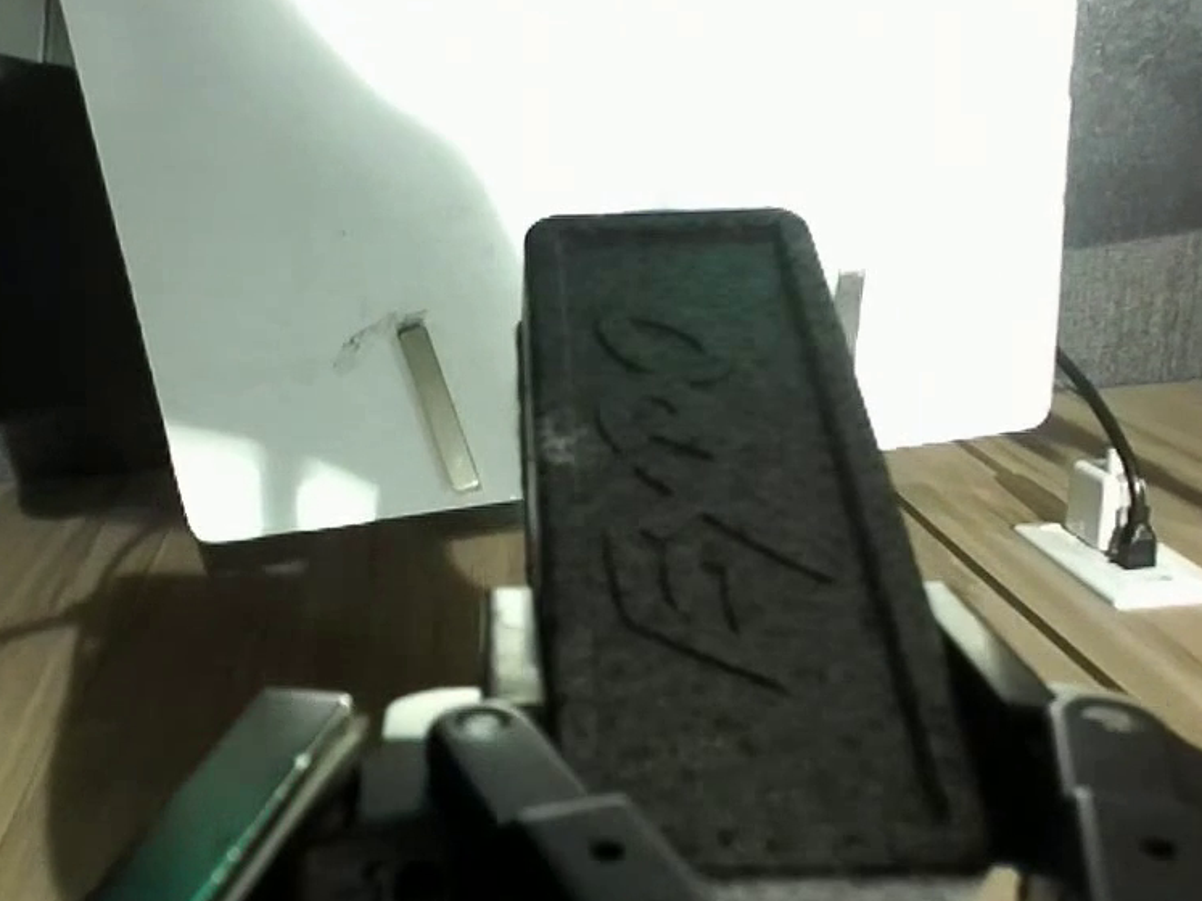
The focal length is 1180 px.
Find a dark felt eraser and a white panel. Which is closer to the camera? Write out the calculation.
Dark felt eraser: pixel (708, 509), depth ≈ 15.5 cm
White panel: pixel (459, 106), depth ≈ 36.8 cm
Comparison: 15.5 < 36.8
Closer to the camera: dark felt eraser
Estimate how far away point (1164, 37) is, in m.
0.414
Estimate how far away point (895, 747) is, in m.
0.137
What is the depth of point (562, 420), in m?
0.163
